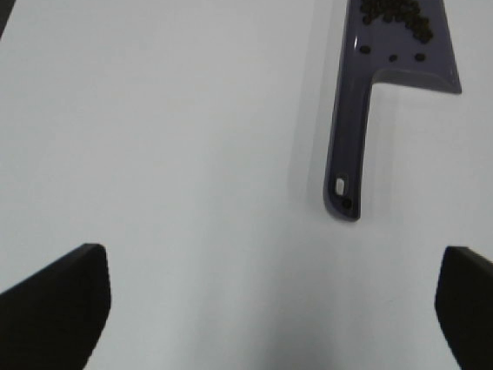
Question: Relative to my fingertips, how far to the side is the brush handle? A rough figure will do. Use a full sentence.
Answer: The lateral offset of the brush handle from the gripper fingertips is 64 millimetres right.

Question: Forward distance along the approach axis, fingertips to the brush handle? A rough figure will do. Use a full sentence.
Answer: The brush handle lies ahead of the gripper tips, along the gripper axis, by 248 millimetres.

